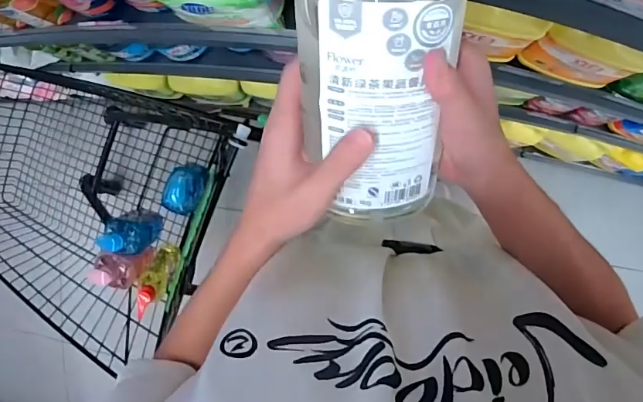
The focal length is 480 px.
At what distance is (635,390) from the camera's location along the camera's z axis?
20.3 cm

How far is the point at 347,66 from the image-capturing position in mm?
252

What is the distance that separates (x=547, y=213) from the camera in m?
0.332

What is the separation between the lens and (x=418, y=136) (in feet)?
0.950

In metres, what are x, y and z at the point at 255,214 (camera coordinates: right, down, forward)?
(-0.045, 0.009, 0.325)

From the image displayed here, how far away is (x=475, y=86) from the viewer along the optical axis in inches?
11.15

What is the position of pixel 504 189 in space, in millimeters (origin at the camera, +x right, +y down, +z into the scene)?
(129, -10, 320)

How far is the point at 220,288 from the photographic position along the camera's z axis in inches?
13.89

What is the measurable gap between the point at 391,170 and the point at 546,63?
40.3 centimetres

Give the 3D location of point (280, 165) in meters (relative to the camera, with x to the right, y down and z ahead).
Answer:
(-0.027, -0.024, 0.312)

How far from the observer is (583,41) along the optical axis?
1.544 feet

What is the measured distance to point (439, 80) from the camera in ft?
0.807

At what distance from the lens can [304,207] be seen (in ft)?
0.998
